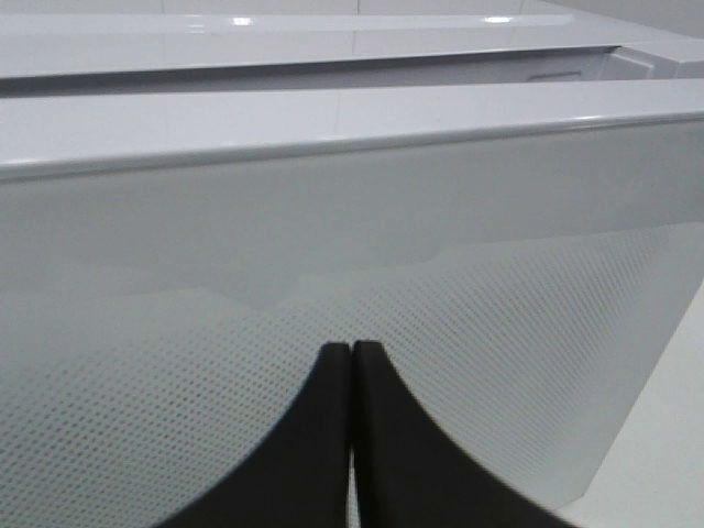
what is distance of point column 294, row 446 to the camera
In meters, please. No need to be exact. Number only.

0.08

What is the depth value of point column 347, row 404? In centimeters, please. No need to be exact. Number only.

9

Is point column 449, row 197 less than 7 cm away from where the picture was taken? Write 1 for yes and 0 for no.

0

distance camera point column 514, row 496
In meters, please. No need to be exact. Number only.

0.07

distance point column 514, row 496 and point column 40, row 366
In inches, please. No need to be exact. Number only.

4

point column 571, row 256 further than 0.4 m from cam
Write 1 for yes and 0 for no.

0

